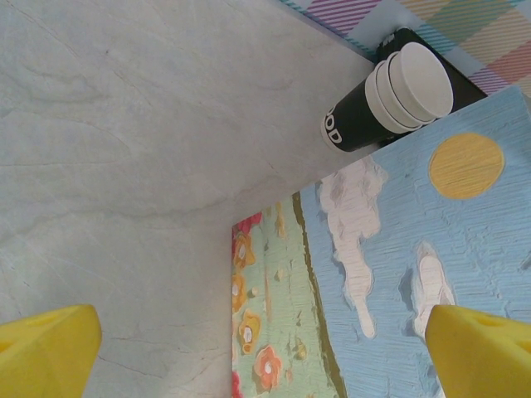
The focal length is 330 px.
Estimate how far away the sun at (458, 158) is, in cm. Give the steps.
Actual span ~ 3.1 cm
Edges: (443, 142), (488, 188)
Span in pixels = sqrt((488 - 443)**2 + (188 - 142)**2) = 64 px
Distance = focal length * actual span / span in pixels = 330 * 3.1 / 64 = 16.0 cm
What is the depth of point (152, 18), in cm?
36.4
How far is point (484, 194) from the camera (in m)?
0.140
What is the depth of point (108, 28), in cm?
33.5
